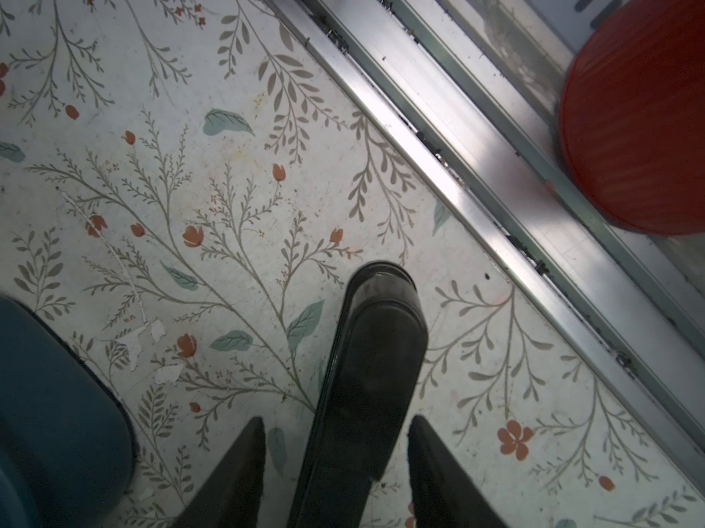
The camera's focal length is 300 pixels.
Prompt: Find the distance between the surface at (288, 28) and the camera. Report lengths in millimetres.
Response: Around 154 millimetres.

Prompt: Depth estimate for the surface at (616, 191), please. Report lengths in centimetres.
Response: Around 13.9 centimetres.

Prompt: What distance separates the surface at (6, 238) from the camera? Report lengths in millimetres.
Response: Around 159 millimetres.

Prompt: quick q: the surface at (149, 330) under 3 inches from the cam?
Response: No.

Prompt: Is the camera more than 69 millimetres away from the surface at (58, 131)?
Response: Yes.

